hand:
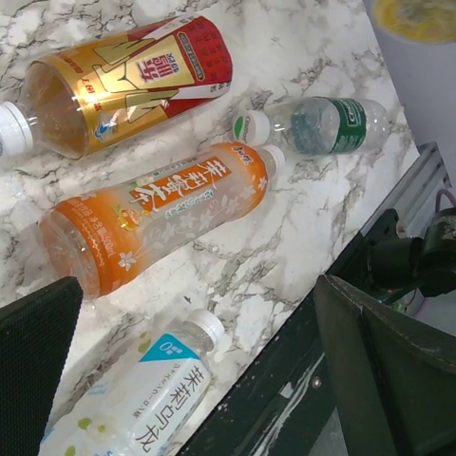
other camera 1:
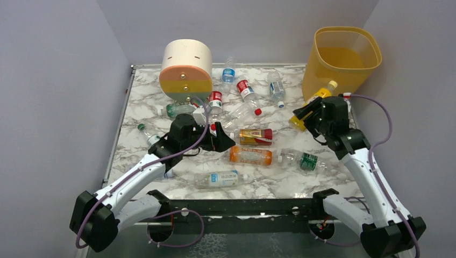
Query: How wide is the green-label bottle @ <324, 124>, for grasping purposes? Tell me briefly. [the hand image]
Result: Best guess: 0.066 m.
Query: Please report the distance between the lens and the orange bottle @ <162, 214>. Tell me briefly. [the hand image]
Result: Maybe 0.267 m.
